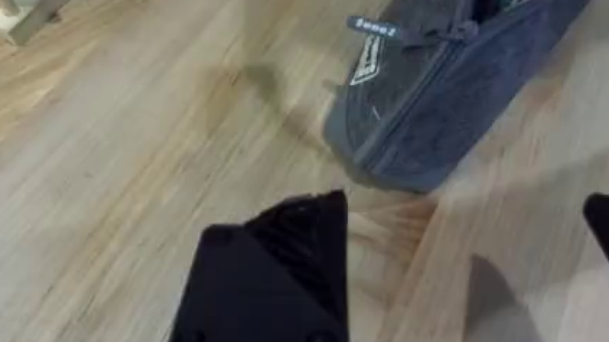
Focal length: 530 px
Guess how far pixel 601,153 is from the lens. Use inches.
13.3
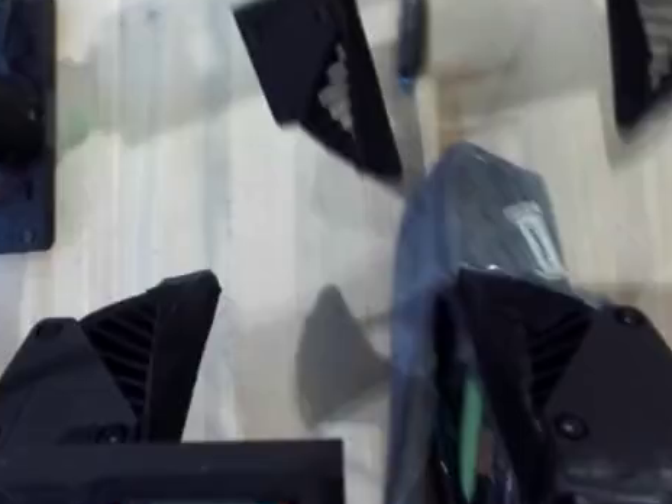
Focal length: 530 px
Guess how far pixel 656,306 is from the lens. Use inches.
10.6
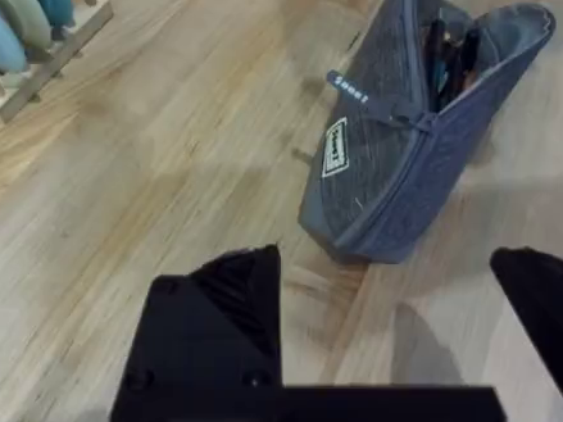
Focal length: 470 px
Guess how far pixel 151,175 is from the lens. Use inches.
12.5
